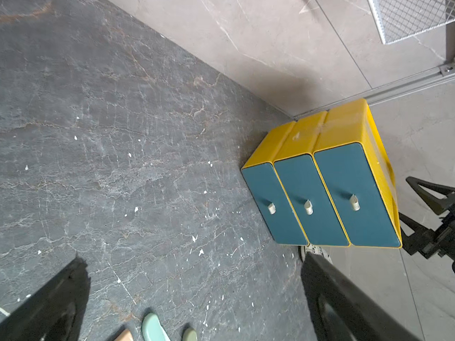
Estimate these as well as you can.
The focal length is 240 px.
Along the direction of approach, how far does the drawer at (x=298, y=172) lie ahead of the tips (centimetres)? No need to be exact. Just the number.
29
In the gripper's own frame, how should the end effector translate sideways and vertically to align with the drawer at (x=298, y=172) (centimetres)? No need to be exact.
right by 18, then down by 15
